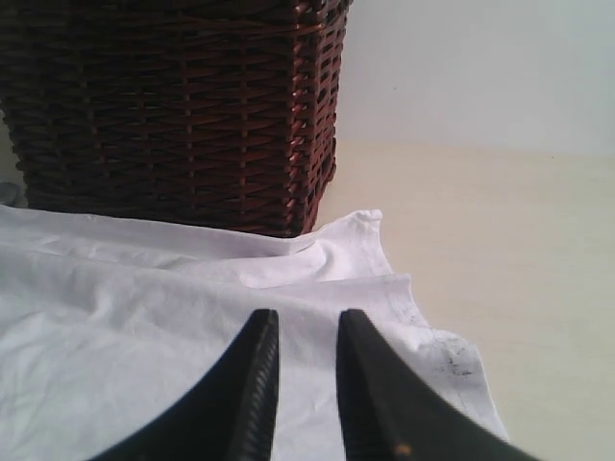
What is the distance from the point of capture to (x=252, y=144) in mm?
368

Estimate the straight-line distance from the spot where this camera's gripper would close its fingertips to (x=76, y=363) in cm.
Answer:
22.3

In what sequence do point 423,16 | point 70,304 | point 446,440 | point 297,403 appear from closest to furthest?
1. point 446,440
2. point 297,403
3. point 70,304
4. point 423,16

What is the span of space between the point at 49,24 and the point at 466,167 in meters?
0.455

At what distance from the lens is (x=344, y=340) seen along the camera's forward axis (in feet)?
0.333

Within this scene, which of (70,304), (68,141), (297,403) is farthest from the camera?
(68,141)

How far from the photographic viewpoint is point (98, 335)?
0.303m

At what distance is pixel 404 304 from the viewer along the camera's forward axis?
36.2 centimetres

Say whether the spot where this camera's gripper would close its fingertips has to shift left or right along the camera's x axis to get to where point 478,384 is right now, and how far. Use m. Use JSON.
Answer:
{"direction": "right", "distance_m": 0.108}

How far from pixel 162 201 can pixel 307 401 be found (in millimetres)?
215

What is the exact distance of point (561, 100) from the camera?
0.595 metres

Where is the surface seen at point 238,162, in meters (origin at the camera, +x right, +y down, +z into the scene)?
(-0.054, -0.039, 0.378)

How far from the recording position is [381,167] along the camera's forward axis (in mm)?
569

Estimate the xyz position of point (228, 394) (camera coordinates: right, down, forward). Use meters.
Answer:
(-0.013, 0.030, 0.078)

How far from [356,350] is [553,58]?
591 mm

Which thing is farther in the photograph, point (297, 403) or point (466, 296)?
point (466, 296)

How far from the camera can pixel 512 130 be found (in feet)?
2.040

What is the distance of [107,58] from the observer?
34.4 cm

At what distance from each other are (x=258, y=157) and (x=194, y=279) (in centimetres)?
10.6

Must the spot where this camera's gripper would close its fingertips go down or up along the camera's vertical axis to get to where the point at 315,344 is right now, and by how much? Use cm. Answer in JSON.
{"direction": "down", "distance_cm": 5.6}

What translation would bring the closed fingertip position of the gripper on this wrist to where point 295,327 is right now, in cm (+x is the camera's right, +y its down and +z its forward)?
(-0.9, 4.8, 21.3)

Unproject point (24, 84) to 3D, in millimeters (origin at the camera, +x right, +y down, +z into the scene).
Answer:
(-219, -99, 371)

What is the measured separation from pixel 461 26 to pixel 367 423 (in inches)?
22.31

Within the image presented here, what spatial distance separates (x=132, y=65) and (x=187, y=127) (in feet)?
0.187

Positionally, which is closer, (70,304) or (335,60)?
(70,304)

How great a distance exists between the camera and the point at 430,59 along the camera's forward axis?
0.581 metres

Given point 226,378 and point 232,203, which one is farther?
point 232,203
